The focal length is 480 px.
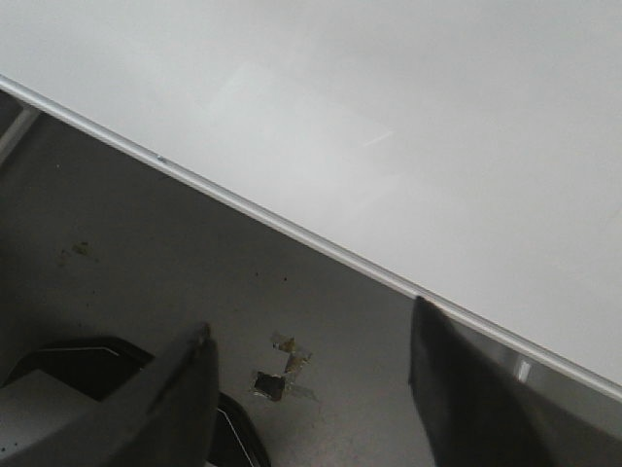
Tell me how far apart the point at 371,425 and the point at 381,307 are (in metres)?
0.25

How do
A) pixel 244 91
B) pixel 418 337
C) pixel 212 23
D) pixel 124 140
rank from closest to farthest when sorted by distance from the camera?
pixel 418 337, pixel 212 23, pixel 244 91, pixel 124 140

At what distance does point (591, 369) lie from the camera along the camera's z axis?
1.344 ft

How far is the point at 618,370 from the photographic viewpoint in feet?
1.31

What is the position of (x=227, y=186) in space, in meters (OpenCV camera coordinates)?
(-0.075, -0.034, 0.448)

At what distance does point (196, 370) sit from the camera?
0.312ft

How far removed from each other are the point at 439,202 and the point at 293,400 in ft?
2.56

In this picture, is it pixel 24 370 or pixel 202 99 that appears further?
pixel 24 370

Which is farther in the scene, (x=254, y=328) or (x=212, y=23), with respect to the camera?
(x=254, y=328)

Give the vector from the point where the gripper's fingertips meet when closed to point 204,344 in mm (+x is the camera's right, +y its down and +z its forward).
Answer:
(-24, -7, -17)

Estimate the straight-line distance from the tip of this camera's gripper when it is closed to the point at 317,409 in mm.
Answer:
979

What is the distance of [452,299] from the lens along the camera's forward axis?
42.4cm

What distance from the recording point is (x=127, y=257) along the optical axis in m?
1.11

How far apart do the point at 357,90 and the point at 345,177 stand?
0.07 metres

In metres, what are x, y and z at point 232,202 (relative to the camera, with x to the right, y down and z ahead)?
(-0.072, -0.018, 0.454)

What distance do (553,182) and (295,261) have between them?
2.711 ft

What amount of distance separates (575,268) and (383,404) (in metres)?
0.77

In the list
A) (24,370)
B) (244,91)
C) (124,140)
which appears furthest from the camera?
(24,370)

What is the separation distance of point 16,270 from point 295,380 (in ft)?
2.21

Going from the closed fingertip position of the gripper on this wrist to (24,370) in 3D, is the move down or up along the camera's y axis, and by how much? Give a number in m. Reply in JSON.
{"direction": "down", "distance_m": 0.238}

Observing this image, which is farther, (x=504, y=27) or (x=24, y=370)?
(x=24, y=370)

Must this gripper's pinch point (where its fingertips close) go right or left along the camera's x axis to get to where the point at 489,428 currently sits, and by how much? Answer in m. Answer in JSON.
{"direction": "right", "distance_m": 0.024}

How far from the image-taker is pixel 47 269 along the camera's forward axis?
3.582ft

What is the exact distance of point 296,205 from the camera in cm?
43.0

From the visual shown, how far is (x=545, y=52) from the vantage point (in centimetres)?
28.5

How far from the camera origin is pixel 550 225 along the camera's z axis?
0.35 meters

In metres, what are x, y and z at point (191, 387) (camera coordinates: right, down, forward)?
(-0.022, 0.032, 0.093)
